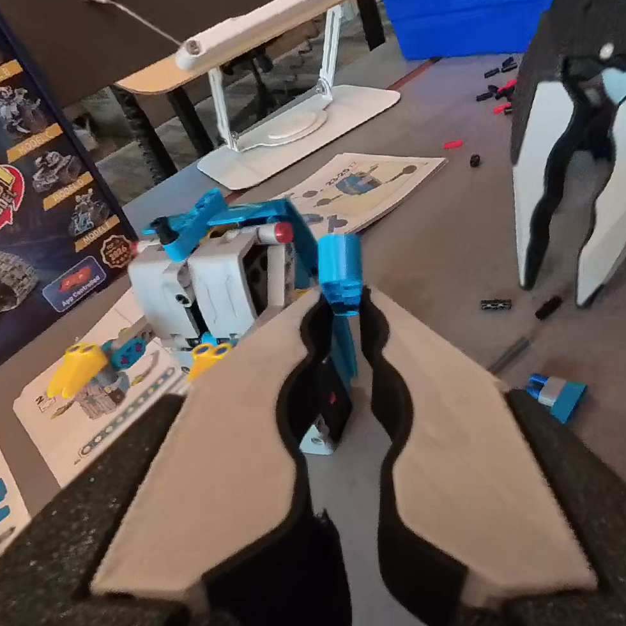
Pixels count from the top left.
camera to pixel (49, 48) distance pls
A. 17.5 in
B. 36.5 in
A
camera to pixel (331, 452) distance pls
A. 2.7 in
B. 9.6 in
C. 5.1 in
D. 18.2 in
B
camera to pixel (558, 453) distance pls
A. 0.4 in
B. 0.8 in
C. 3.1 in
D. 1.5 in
C
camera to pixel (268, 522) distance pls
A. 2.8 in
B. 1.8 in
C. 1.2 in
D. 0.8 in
A
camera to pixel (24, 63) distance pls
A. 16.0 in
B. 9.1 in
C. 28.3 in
A
